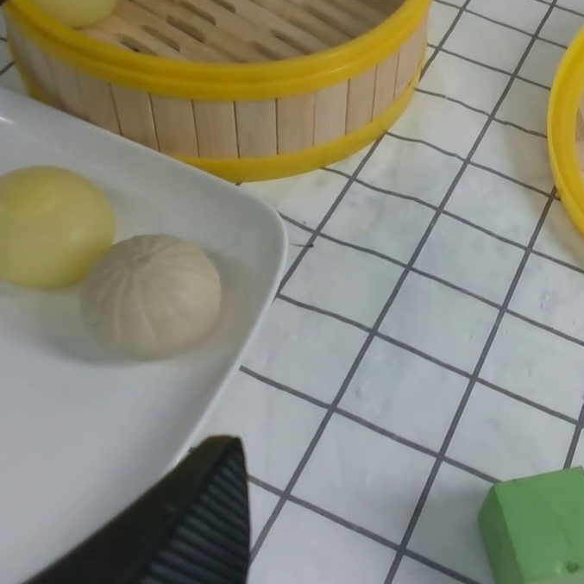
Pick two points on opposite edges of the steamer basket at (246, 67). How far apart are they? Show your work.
Physical size ≈ 19.9 cm
Edges: (19, 72), (419, 72)
Size in the image = 419 − 19 = 400 px
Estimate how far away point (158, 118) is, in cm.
35.8
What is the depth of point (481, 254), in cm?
37.8
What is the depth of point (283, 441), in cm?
31.1
